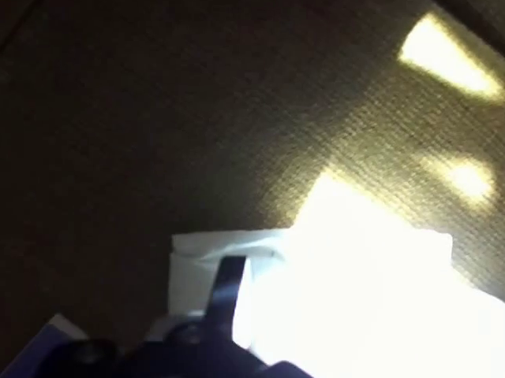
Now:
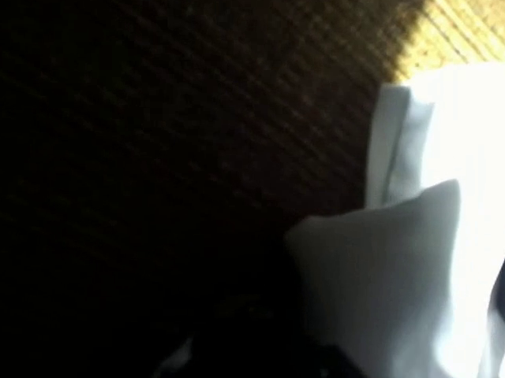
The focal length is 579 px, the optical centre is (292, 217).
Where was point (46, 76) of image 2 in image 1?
[131, 236]
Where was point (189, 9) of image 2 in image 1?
[182, 213]
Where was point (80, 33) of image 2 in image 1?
[143, 222]
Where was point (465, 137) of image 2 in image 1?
[303, 268]
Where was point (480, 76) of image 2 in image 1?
[315, 241]
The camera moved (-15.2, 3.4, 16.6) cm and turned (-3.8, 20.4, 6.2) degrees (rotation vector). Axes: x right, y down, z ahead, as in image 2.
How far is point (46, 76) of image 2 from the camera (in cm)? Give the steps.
Same point in image 1: (131, 236)
Lens distortion: small
With the camera's turn undone = (131, 236) rotated by (3.8, -20.4, -6.2) degrees = (-125, 230)
Disparity in x = -125 - 46 = -171 px
Pixels from centre = -125 - 292 = -417 px
Depth = (focal length * move right - pixels from centre * move ahead) / disparity = (579 * (-15.2) - (-417) * 16.6) / (-171) = (-8800.8 - (-6922.2)) / (-171) = -1878.6 / (-171) = 11.0 cm
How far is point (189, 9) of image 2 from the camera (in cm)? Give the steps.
Same point in image 1: (182, 213)
Lens distortion: small
With the camera's turn undone = (182, 213) rotated by (3.8, -20.4, -6.2) degrees = (-60, 197)
Disparity in x = -60 - 189 = -249 px
Pixels from centre = -60 - 292 = -352 px
Depth = (focal length * move right - pixels from centre * move ahead) / disparity = (579 * (-15.2) - (-352) * 16.6) / (-249) = (-8800.8 - (-5843.2)) / (-249) = -2957.6 / (-249) = 11.9 cm
